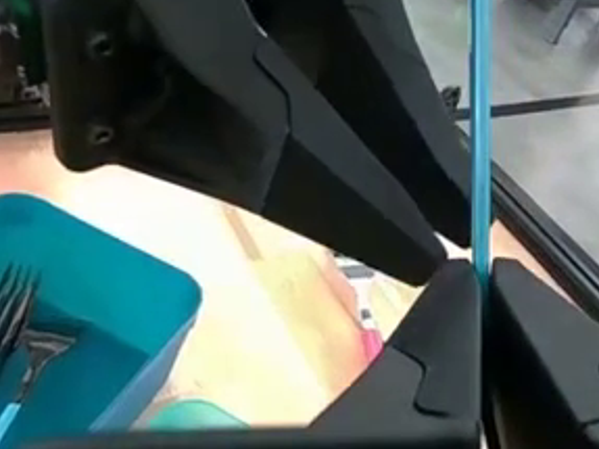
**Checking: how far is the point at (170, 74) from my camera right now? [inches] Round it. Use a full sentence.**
The point at (170, 74) sits 5 in from the camera.

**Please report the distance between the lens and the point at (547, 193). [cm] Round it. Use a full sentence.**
The point at (547, 193) is at a depth of 237 cm.

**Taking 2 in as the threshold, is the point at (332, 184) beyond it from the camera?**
Yep

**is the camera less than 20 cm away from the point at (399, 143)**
Yep

